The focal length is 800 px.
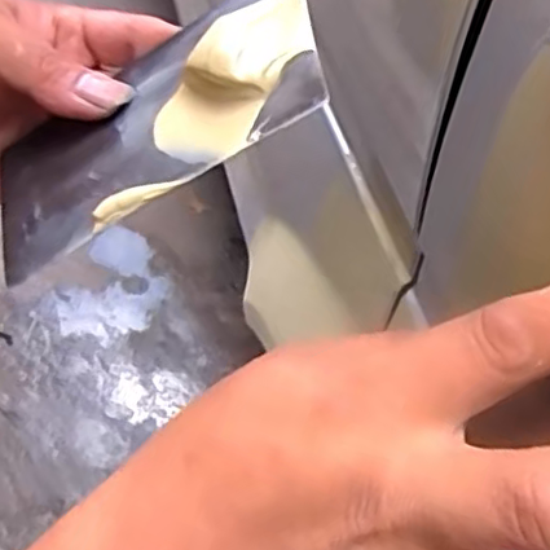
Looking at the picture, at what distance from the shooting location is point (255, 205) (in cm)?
77.7

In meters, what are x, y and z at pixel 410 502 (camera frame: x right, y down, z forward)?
(0.030, 0.050, 0.176)

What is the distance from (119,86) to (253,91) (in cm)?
6.3

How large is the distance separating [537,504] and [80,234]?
174mm

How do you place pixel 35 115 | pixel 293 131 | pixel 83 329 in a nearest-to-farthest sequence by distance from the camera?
pixel 35 115, pixel 293 131, pixel 83 329

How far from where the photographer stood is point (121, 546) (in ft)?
0.660

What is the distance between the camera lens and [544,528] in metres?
0.155

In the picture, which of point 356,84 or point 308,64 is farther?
point 356,84

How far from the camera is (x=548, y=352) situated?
187mm

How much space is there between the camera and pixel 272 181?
772 millimetres

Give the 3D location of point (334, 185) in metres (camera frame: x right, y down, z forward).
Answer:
(0.057, -0.085, 0.756)

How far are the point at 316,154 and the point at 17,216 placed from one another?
1.608 feet

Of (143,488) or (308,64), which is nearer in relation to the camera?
(143,488)

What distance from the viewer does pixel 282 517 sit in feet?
0.618

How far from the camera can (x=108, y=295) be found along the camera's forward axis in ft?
4.807

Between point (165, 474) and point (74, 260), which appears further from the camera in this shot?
point (74, 260)

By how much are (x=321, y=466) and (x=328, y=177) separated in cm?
58.8

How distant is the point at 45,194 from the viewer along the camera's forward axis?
293 mm

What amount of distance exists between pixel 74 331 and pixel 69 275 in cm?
11.4

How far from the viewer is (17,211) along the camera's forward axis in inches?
11.49

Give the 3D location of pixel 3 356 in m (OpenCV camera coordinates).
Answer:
(-0.468, 0.140, 1.390)

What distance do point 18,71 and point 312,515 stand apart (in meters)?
0.193

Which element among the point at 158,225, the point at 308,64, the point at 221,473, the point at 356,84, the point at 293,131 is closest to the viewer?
the point at 221,473
